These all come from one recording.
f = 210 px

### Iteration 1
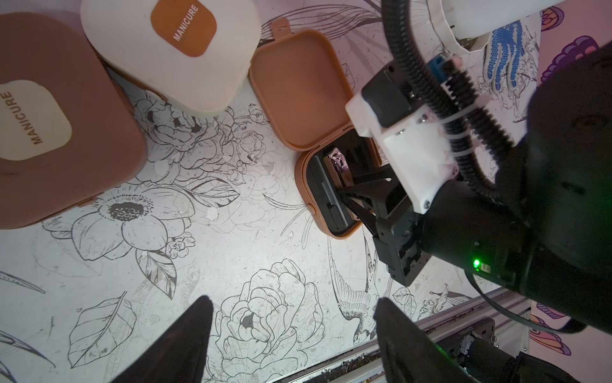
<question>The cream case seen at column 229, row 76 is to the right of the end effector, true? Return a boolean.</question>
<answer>false</answer>

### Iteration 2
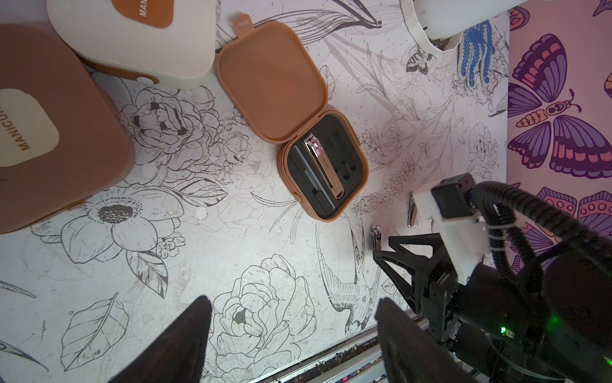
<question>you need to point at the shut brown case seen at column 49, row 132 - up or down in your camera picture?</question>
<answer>up</answer>
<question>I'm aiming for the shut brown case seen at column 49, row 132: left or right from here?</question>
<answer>left</answer>
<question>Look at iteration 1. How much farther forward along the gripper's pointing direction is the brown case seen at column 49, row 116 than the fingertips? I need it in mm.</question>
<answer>78 mm</answer>
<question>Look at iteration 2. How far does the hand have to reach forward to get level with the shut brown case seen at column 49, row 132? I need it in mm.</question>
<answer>81 mm</answer>
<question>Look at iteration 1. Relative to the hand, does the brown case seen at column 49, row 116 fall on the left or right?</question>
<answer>left</answer>
